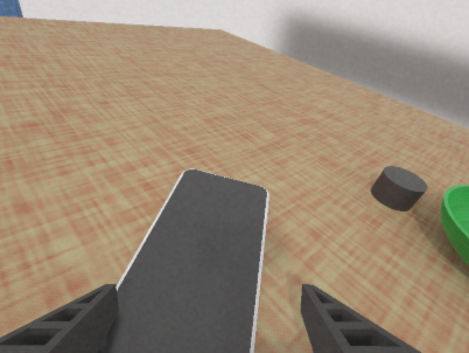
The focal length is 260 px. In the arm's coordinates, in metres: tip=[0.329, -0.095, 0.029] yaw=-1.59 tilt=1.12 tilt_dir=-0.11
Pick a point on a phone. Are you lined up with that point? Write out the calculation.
Phone: pixel (191, 296)
Going straight down, the gripper lands at: (205, 314)
Error right in the image ≈ -0.007 m
Error up in the image ≈ 0.009 m
Image right, in the arm's axes = (cos(yaw), sin(yaw)) = (cos(-1.59), sin(-1.59)) = (-0.019, -1.000)
Image up, in the arm's axes = (-sin(yaw), cos(yaw)) = (1.000, -0.019)
Move = error right × image right + error up × image up = -0.007 × (-0.019, -1.000) + 0.009 × (1.000, -0.019) = (0.009, 0.007) m
New position = tip + move = (0.329, -0.095) + (0.009, 0.007) = (0.338, -0.088) m
Length of the move = √(0.009² + 0.007²) = 0.011 m
Lined up (within 0.02 m)? 0.011 < 0.02, so yes
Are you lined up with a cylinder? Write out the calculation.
Cylinder: pixel (398, 188)
Going straight down, the gripper lands at: (205, 314)
Error right in the image ≈ 0.161 m
Error up in the image ≈ 0.119 m
Image right, in the arm's axes = (cos(yaw), sin(yaw)) = (cos(-1.59), sin(-1.59)) = (-0.019, -1.000)
Image up, in the arm's axes = (-sin(yaw), cos(yaw)) = (1.000, -0.019)
Move = error right × image right + error up × image up = 0.161 × (-0.019, -1.000) + 0.119 × (1.000, -0.019) = (0.116, -0.163) m
New position = tip + move = (0.329, -0.095) + (0.116, -0.163) = (0.445, -0.258) m
Length of the move = √(0.116² + (-0.163)²) = 0.200 m
Lined up (within 0.02 m)? 0.200 ≥ 0.02, so no
